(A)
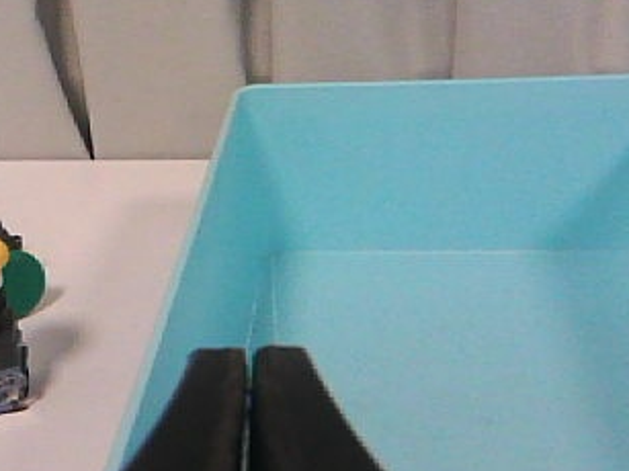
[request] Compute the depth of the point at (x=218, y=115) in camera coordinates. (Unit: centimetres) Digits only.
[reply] 67.8
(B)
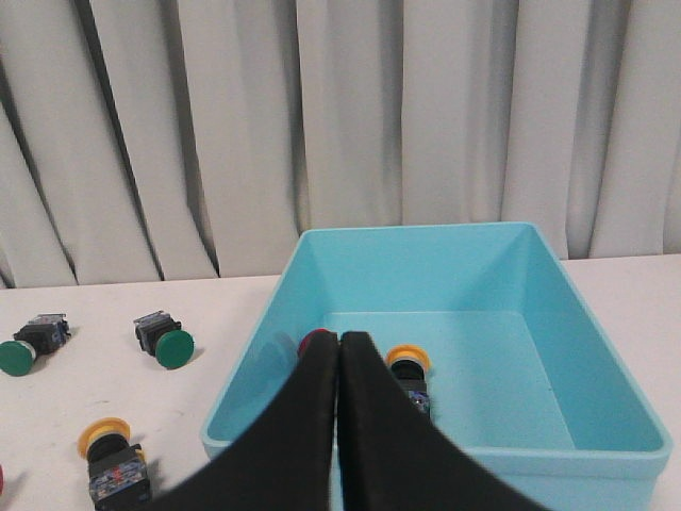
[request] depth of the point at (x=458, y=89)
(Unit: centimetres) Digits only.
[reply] 57.4
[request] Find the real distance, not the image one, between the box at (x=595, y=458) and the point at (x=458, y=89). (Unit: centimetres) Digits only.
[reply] 41.8
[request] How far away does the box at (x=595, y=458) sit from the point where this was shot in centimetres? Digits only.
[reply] 25.5
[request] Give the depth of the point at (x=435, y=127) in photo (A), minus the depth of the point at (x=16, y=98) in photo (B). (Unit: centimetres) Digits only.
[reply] -8.4
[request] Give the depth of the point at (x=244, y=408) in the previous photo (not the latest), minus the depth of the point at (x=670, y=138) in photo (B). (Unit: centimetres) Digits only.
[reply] -48.6
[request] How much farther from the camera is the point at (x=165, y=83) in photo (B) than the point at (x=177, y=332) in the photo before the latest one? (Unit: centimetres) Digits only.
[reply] 23.8
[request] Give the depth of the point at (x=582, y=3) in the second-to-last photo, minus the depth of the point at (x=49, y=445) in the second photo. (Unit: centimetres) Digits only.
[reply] 16.9
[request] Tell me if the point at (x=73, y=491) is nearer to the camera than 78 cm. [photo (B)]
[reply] Yep
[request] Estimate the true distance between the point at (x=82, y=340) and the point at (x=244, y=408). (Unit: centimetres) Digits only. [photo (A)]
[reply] 43.8
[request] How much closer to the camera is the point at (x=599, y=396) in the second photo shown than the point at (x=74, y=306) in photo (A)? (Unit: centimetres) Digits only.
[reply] 19.5
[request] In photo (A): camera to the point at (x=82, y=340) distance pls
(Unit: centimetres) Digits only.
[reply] 51.9
